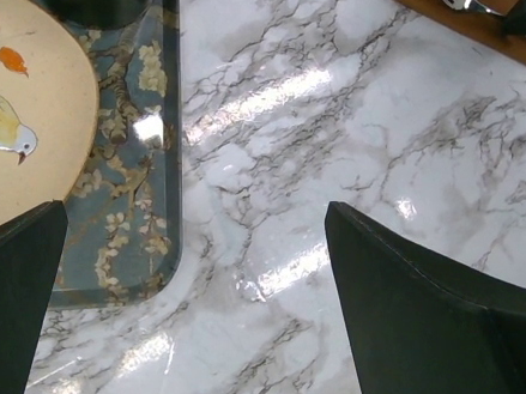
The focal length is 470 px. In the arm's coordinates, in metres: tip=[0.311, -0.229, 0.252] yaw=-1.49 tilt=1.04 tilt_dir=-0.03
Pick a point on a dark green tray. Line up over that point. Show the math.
Dark green tray: at (167, 161)
Spot straight below the gripper: (150, 221)
Offset right in the picture ≈ 0.012 m
Offset up in the picture ≈ 0.048 m
Picture right, in the arm's axes = (cos(yaw), sin(yaw)) = (cos(-1.49), sin(-1.49)) = (0.081, -0.997)
Picture up, in the arm's axes = (-sin(yaw), cos(yaw)) = (0.997, 0.081)
Move = offset right * picture right + offset up * picture up = 0.012 * (0.081, -0.997) + 0.048 * (0.997, 0.081) = (0.049, -0.008) m
New position = tip + move = (0.311, -0.229) + (0.049, -0.008) = (0.360, -0.237) m
Distance to move = sqrt(0.049^2 + (-0.008)^2) = 0.050 m
Already lined up (within 0.02 m)? 0.050 >= 0.02, so no
